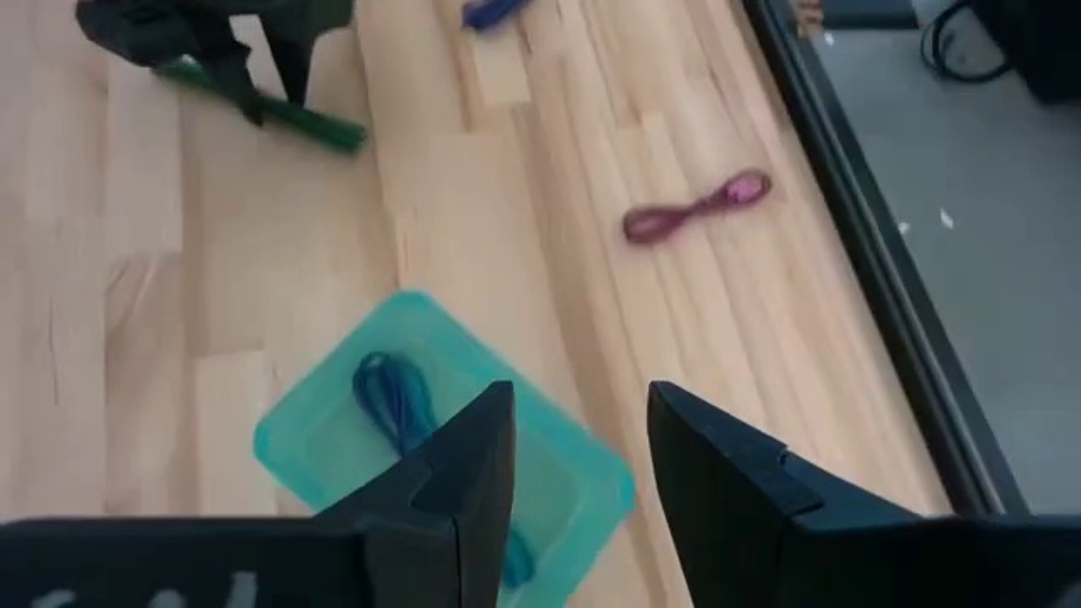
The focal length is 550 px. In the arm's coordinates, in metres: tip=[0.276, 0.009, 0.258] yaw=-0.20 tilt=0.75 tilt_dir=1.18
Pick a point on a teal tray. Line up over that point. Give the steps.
Teal tray: at (304, 448)
Going straight down, the gripper lands at: (482, 481)
Error right in the image: about -0.115 m
Error up in the image: about 0.019 m
Image right, in the arm's axes = (cos(yaw), sin(yaw)) = (cos(-0.20), sin(-0.20)) = (0.980, -0.199)
Image up, in the arm's axes = (-sin(yaw), cos(yaw)) = (0.199, 0.980)
Move = error right * image right + error up * image up = -0.115 * (0.980, -0.199) + 0.019 * (0.199, 0.980) = (-0.109, 0.042) m
Target = tip + move = (0.276, 0.009) + (-0.109, 0.042) = (0.167, 0.051) m
Length of the move = sqrt((-0.109)^2 + 0.042^2) = 0.117 m
Lined up already (within 0.02 m)? 0.117 >= 0.02, so no
